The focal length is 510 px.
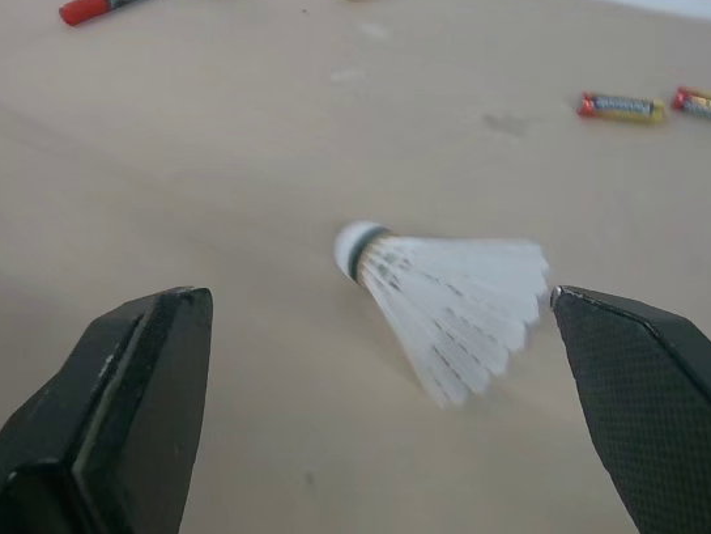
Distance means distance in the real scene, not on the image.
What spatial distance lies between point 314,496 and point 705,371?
0.097 m

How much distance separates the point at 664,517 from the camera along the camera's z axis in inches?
2.81

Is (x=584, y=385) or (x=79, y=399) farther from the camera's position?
(x=584, y=385)

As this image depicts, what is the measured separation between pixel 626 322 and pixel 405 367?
11.3 cm

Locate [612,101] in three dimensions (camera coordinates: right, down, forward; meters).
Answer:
(0.162, -0.105, 0.327)

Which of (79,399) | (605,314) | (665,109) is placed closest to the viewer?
(79,399)

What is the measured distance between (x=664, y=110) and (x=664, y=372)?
0.334 metres

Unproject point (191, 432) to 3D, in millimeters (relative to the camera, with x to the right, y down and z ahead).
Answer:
(-26, 27, 82)

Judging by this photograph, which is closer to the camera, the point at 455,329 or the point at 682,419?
the point at 682,419

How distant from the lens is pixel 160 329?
7.3 cm

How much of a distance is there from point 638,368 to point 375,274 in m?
0.127

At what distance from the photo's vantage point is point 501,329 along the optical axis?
190 mm

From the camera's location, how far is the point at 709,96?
0.335 metres

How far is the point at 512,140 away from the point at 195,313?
261 mm

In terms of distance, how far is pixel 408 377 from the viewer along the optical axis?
18.4cm

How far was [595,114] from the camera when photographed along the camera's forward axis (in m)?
0.328

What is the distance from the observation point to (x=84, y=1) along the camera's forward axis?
14.12 inches

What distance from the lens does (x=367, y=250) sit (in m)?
0.204

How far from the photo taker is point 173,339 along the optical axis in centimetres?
7.4

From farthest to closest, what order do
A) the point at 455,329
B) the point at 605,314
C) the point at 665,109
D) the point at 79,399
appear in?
1. the point at 665,109
2. the point at 455,329
3. the point at 605,314
4. the point at 79,399

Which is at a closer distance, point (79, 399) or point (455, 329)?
point (79, 399)

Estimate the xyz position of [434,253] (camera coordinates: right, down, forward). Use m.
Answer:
(0.031, -0.005, 0.200)

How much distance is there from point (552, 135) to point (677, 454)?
0.903ft
